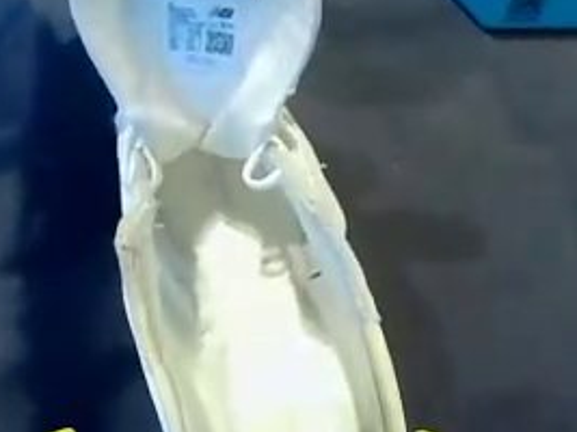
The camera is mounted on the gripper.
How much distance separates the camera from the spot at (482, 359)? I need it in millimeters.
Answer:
From the viewpoint of this photo, the spot at (482, 359) is 214 millimetres away.
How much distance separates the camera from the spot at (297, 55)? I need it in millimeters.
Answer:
From the viewpoint of this photo, the spot at (297, 55) is 133 millimetres away.
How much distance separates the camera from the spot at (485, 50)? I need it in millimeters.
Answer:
From the viewpoint of this photo, the spot at (485, 50) is 341 millimetres away.
